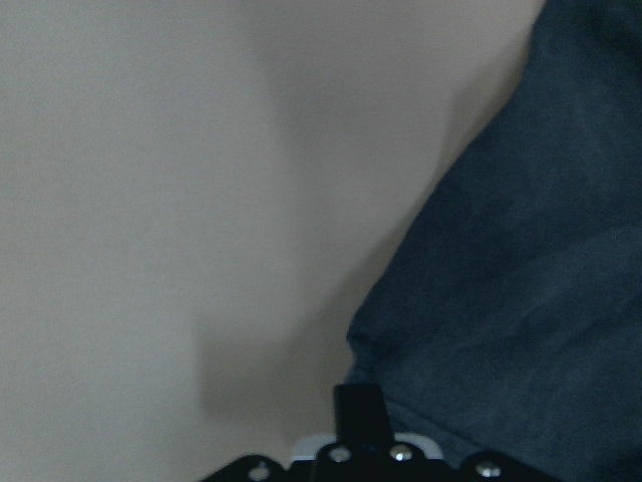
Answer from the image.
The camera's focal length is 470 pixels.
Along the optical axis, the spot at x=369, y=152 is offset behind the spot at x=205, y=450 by 0.024 m.
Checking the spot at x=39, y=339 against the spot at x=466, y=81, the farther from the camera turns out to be the spot at x=466, y=81.
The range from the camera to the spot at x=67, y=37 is 0.162 m.
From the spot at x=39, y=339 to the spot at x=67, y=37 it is 0.104 m.
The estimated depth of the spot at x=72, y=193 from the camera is 0.159 m.
